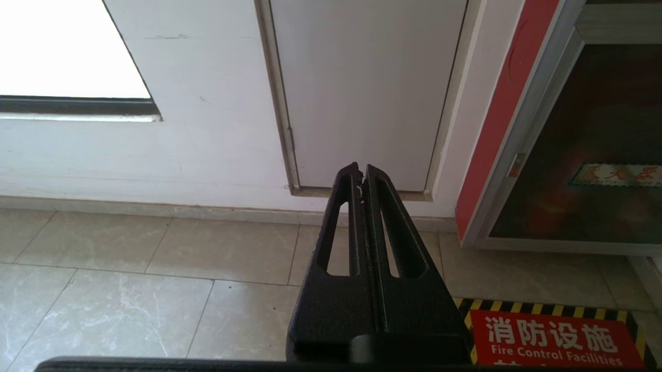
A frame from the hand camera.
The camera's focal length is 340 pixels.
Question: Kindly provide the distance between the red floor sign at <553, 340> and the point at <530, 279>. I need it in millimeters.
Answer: 225 mm

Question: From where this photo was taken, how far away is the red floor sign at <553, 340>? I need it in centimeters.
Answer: 112.5 cm

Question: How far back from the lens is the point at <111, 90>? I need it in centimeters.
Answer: 120.2 cm

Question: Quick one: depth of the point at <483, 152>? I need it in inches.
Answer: 40.5 in

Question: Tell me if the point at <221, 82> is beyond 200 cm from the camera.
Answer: No

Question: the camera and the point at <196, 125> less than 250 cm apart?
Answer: Yes

